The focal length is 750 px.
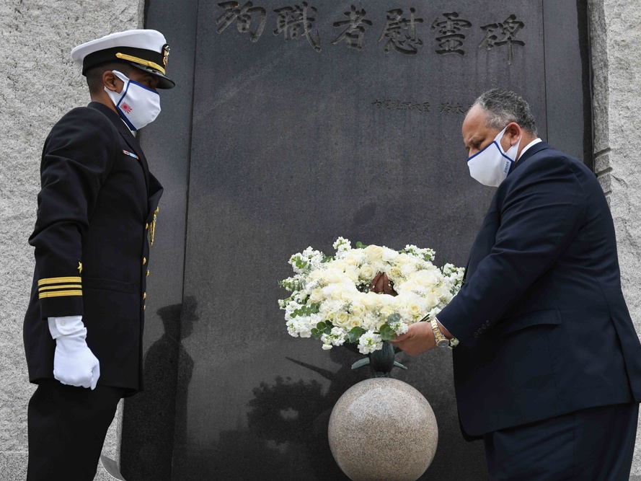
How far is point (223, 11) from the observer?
15.2 feet

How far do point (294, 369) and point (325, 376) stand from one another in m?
0.18

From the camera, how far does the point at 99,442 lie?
240 cm

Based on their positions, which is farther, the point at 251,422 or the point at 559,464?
the point at 251,422

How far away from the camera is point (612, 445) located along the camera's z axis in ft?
7.71

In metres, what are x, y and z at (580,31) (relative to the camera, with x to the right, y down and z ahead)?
(1.73, -1.39, 4.95)

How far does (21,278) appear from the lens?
396cm

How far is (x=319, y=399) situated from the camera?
4.18 meters

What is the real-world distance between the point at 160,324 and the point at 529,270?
2415 mm

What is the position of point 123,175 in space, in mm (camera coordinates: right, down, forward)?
(-680, -224, 2608)

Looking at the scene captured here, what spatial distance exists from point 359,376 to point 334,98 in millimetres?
1695

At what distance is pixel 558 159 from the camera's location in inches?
100

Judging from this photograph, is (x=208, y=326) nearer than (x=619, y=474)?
No

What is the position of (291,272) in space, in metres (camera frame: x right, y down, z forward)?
(-0.17, 0.19, 4.36)

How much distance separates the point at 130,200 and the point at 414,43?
2.73 m

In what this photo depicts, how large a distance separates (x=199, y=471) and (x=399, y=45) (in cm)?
281

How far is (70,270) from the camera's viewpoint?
2.31m

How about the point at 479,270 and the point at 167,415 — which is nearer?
the point at 479,270

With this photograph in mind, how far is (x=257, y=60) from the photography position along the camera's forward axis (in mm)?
4605

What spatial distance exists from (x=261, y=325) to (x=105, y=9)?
204 centimetres

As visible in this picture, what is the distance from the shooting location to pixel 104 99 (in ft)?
9.19
